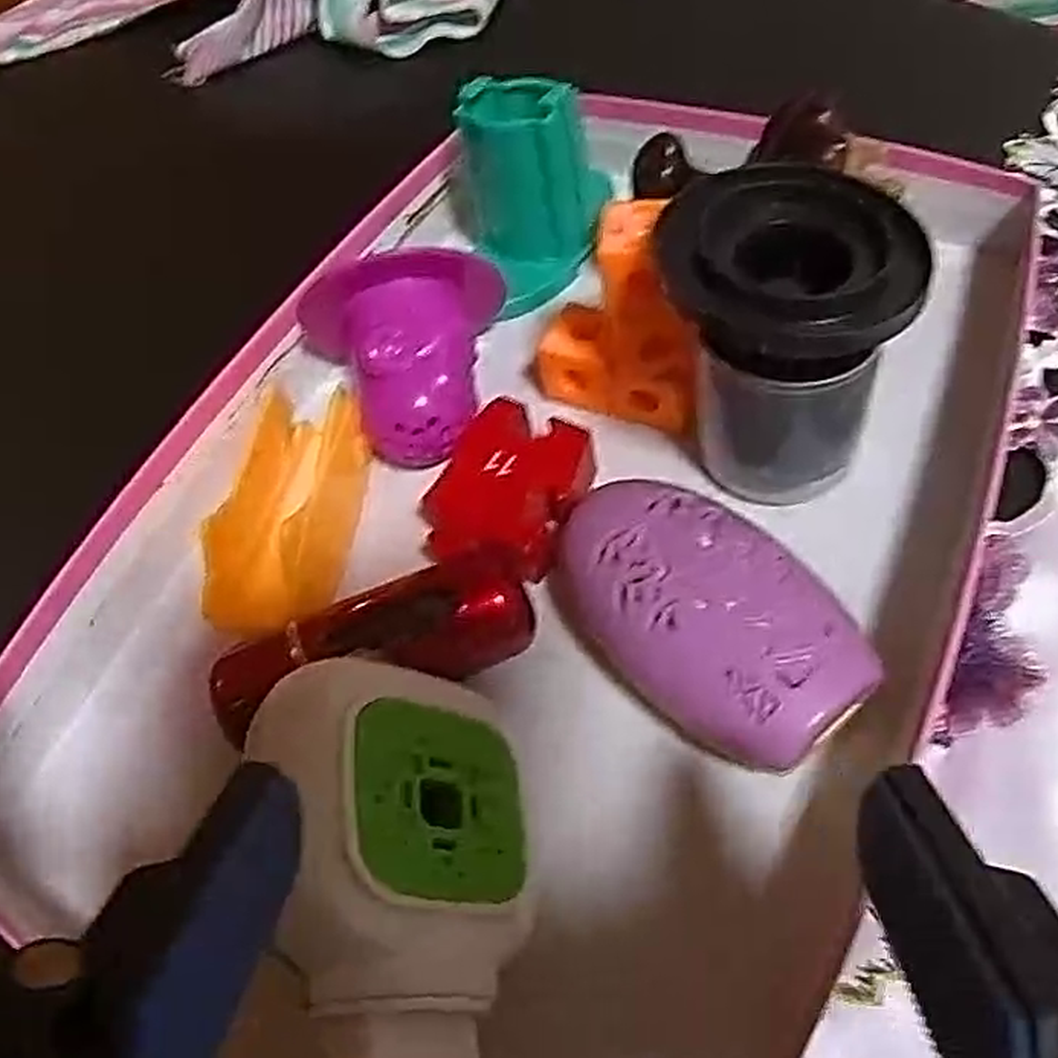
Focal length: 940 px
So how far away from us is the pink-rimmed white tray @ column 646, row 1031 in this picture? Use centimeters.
around 15.8 cm

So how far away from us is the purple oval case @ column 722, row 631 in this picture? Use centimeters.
around 17.6 cm

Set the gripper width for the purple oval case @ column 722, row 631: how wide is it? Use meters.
around 0.041 m

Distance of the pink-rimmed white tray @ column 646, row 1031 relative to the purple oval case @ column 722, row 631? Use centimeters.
around 7.8 cm

